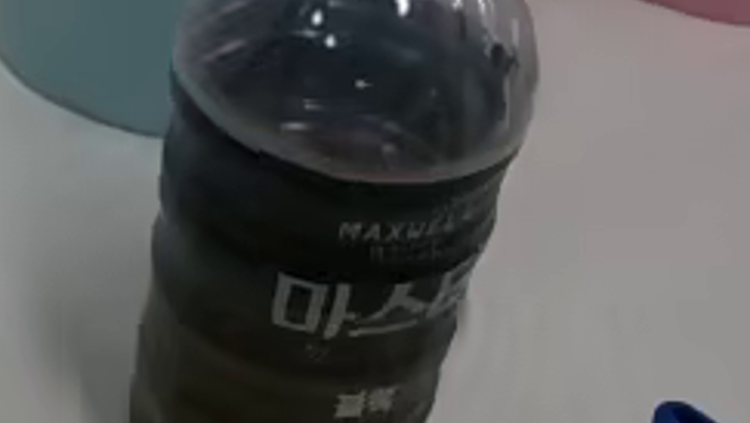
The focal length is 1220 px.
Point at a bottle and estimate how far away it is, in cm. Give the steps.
Location: (341, 134)
Endpoints: (174, 85), (496, 194)
Size in pixels = √((496 − 174)² + (194 − 85)²) = 340 px
Actual size ≈ 6.3 cm
Depth = focal length × actual size / size in pixels = 1220 × 6.3 / 340 = 22.6 cm
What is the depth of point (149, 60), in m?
0.382
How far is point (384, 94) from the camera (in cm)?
20.6
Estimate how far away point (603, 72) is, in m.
0.468
